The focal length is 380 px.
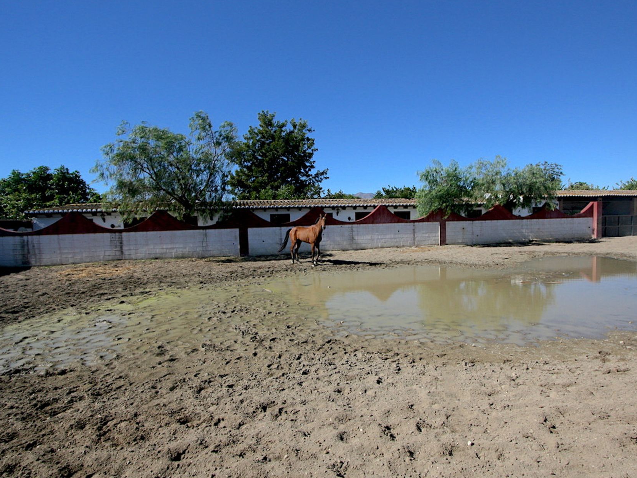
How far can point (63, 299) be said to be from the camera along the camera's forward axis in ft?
31.2

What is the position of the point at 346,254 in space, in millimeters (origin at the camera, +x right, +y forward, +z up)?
(1323, 17781, -737)

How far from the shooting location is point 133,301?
913 centimetres

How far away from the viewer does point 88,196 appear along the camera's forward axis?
117ft

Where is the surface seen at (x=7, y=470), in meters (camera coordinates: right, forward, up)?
(-2.36, 2.96, -1.75)

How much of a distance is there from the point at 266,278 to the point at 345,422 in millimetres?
8756

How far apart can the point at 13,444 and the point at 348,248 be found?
54.9 feet

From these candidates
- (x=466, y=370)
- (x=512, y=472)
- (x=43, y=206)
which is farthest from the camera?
(x=43, y=206)

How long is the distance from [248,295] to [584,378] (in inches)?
280

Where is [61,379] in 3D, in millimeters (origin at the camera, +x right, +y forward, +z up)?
(-3086, 4679, -1694)

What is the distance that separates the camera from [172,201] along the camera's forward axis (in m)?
17.2

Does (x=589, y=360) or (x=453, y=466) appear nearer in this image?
(x=453, y=466)

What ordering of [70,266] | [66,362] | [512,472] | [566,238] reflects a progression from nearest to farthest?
[512,472] → [66,362] → [70,266] → [566,238]

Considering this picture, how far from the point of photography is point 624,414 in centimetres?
325

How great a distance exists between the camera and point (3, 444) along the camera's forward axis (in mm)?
3322

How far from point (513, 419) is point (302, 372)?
232 centimetres

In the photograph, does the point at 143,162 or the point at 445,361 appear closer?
the point at 445,361

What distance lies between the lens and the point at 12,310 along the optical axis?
8.42 meters

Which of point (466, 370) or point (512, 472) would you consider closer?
point (512, 472)

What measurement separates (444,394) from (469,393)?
0.85ft

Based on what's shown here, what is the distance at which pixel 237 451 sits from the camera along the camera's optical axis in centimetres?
304

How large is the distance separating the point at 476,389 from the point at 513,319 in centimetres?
329

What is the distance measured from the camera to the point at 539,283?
33.3ft
